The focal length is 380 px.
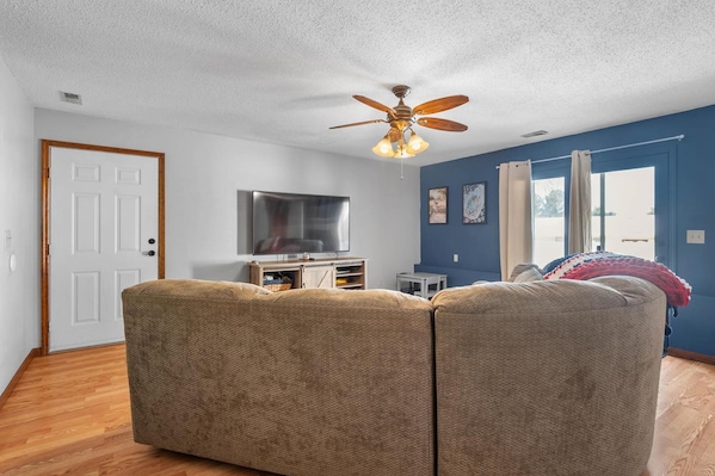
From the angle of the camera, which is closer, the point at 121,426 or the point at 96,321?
the point at 121,426

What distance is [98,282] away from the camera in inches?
145

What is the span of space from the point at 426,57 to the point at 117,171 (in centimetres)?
314

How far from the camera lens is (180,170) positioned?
4088 mm

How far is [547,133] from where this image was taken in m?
4.11

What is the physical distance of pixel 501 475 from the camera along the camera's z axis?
135 centimetres

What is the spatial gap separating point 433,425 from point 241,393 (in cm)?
80

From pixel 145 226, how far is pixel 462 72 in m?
3.31

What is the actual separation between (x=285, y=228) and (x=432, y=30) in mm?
3110

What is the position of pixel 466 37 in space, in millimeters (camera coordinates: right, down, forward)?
(606, -1118, 2090)

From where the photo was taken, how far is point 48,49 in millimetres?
2312

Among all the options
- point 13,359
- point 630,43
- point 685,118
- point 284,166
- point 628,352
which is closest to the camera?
point 628,352

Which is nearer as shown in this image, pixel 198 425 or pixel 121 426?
pixel 198 425

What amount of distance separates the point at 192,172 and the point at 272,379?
325 centimetres

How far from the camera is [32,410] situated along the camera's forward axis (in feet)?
7.79

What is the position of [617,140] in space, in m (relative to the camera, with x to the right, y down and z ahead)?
(2.64, -0.99, 3.79)

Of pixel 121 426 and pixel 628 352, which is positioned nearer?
pixel 628 352

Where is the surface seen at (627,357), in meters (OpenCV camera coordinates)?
(1.02, 0.45, 1.41)

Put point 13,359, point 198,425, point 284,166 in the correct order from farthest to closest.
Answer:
point 284,166, point 13,359, point 198,425

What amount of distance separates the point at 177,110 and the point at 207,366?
2628 mm

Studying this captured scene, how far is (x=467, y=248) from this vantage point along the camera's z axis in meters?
5.47

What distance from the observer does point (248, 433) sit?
1.64m

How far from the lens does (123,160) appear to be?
3.77 m
